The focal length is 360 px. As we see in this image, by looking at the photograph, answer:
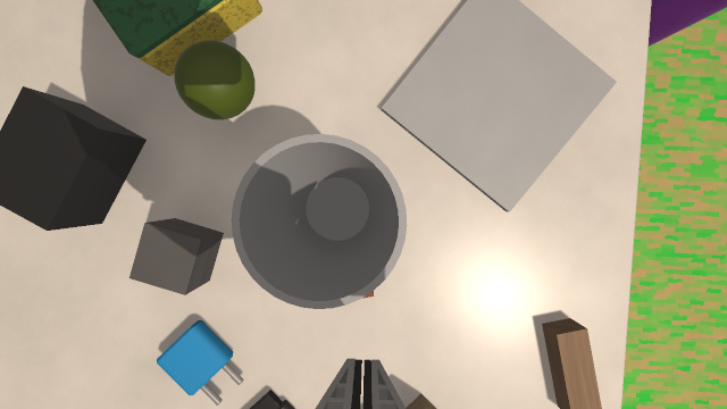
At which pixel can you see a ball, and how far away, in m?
[214, 80], 0.189 m

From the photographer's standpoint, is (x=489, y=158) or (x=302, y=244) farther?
(x=489, y=158)

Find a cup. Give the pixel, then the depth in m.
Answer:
(318, 220), 0.229 m

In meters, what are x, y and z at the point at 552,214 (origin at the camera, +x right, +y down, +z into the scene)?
(0.120, 0.006, 0.232)

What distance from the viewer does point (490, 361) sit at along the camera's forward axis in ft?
0.775

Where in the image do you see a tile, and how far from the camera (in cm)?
(498,97), 22.2 cm

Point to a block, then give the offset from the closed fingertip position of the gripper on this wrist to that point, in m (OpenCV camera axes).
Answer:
(571, 365), offset (0.125, 0.040, 0.092)

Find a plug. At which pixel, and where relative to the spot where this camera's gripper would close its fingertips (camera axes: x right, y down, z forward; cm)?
(198, 360), offset (-10.0, 3.9, 9.6)

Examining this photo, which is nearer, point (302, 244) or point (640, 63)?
point (302, 244)

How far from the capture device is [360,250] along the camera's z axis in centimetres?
18.8

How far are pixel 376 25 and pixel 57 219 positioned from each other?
0.212m

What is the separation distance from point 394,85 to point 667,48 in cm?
96.9

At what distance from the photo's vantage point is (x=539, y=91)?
222 millimetres

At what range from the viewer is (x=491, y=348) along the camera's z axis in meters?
0.236

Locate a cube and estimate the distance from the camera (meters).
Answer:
(176, 255), 0.201 meters

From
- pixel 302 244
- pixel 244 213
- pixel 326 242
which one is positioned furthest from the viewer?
pixel 326 242

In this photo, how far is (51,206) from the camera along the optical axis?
7.56 inches

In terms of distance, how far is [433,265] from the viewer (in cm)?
23.4

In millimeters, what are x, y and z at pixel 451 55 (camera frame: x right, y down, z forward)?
(53, -91, 222)

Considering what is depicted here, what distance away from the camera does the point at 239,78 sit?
196 millimetres

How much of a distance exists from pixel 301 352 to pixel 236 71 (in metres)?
0.175

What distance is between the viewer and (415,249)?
233 millimetres

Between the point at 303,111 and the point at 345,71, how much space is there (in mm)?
37
